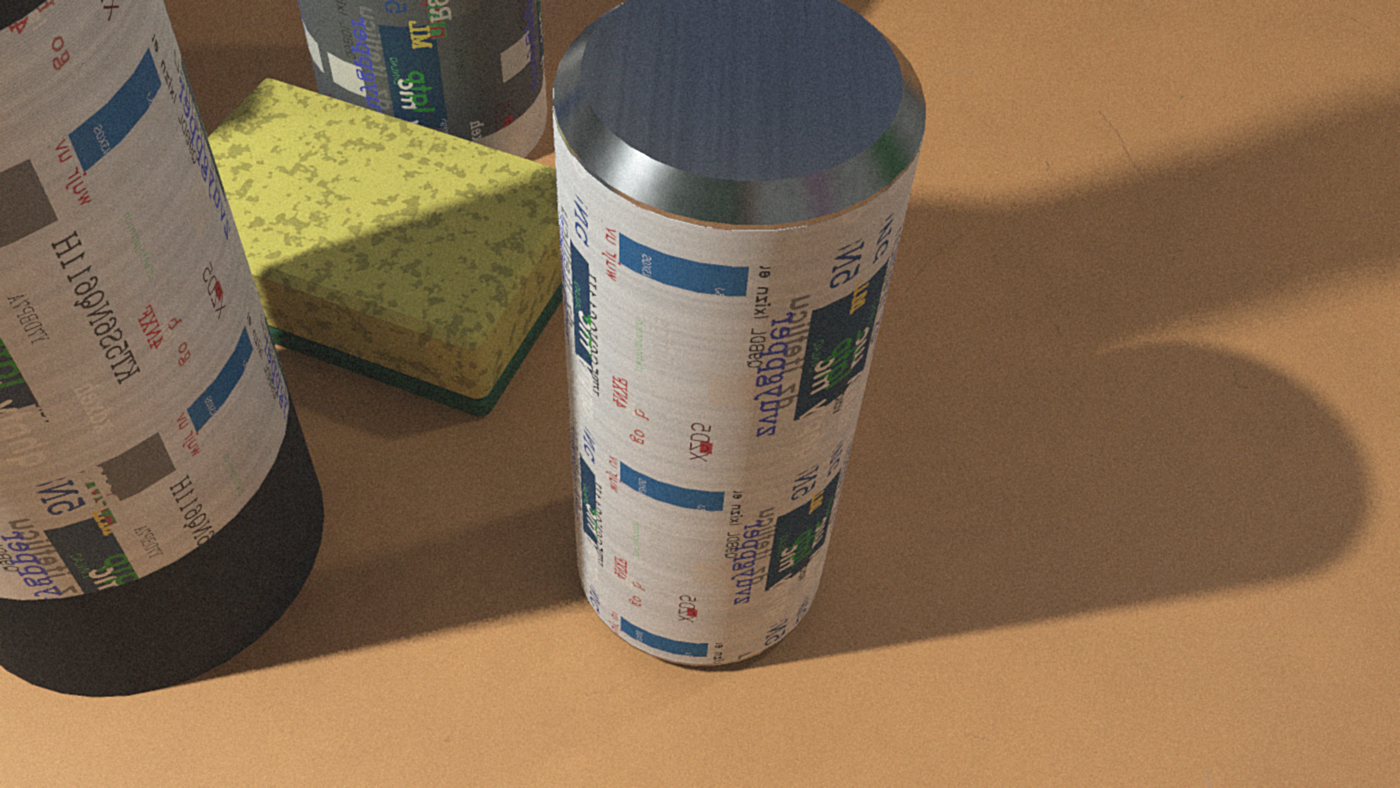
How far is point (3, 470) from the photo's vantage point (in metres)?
0.20

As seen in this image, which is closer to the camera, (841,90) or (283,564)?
(841,90)

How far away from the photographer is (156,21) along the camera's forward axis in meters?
0.19

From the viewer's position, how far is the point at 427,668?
270 millimetres

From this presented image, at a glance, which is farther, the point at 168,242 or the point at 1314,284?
the point at 1314,284

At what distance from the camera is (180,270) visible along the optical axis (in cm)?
20.3

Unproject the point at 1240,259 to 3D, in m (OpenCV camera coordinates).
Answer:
(0.146, -0.036, 0.355)

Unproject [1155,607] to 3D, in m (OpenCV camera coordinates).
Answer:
(0.100, 0.047, 0.287)

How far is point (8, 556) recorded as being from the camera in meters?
0.22

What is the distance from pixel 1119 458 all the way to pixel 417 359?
0.546ft

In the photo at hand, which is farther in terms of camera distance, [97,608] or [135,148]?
[97,608]

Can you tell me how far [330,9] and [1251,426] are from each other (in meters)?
0.24

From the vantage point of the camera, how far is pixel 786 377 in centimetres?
19.7

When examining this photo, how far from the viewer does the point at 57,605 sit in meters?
0.23

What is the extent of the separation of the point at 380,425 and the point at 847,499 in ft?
0.36

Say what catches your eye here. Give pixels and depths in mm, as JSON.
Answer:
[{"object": "sponge", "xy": [391, 243], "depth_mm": 306}]

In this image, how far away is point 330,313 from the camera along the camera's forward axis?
300 mm

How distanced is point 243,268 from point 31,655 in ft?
0.29
